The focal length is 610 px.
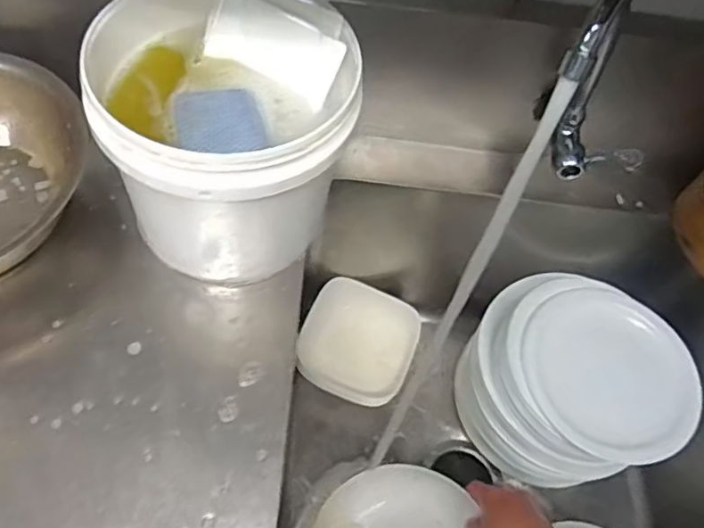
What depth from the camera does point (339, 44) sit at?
49.6 centimetres

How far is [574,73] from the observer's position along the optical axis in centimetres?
40.3

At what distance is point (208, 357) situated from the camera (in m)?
0.56

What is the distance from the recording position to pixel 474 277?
52.7 cm

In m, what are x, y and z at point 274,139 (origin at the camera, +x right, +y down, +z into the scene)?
(-0.064, -0.101, 0.490)

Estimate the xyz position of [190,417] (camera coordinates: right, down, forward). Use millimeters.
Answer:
(-140, 132, 527)

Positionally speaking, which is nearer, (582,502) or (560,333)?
(560,333)

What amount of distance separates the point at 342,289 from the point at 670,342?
399 millimetres

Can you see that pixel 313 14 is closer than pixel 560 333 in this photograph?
Yes

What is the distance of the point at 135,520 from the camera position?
19.05 inches

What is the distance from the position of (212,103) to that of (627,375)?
517mm

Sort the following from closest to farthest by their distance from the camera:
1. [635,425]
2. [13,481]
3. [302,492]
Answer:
[13,481], [635,425], [302,492]

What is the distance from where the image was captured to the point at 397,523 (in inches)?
29.15

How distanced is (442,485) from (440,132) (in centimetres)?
41.4

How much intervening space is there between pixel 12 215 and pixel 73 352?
171 mm

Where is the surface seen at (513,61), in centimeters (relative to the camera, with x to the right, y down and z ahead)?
(16.9, -21.3, 64.0)

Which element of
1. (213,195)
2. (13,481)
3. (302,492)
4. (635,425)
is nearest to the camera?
(213,195)

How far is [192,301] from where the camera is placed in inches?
22.69

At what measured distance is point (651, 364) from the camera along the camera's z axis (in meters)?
0.70

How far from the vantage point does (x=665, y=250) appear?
0.76 m

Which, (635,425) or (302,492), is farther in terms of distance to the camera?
(302,492)

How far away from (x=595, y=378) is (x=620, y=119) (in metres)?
0.30

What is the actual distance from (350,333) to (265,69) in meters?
0.43
